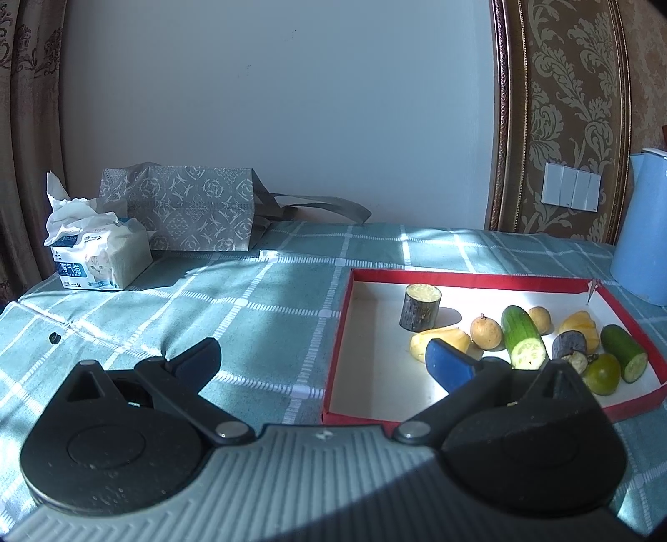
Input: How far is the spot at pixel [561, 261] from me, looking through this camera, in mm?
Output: About 406 millimetres.
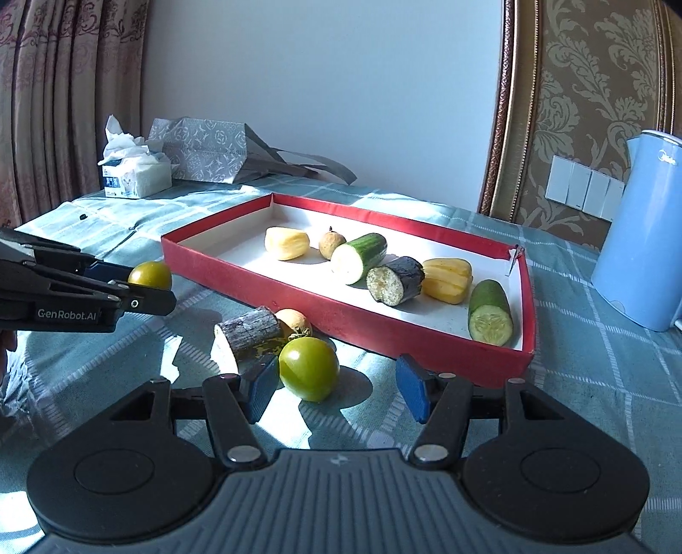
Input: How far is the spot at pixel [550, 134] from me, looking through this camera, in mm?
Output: About 460 millimetres.
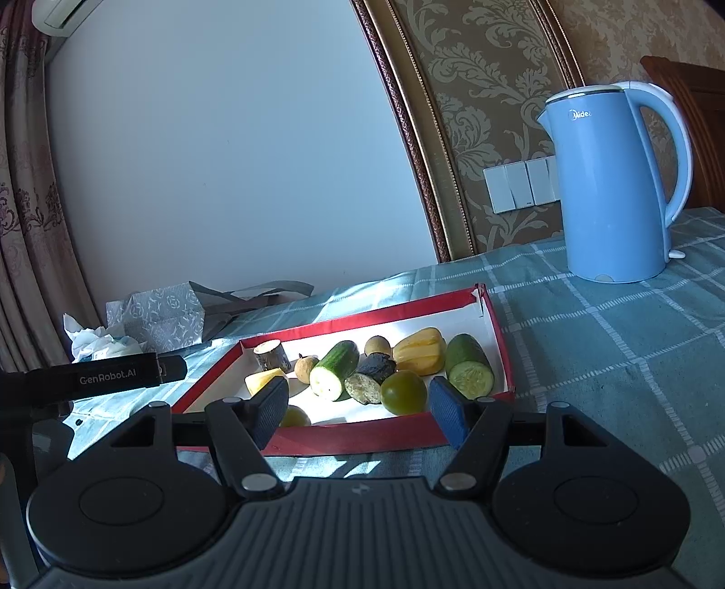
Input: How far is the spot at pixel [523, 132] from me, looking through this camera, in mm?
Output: About 540 millimetres.
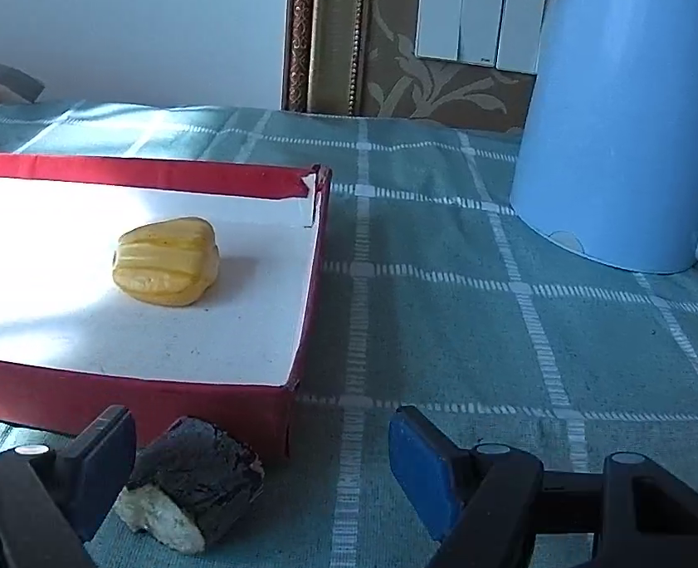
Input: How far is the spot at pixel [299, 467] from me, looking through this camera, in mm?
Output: About 208 millimetres.
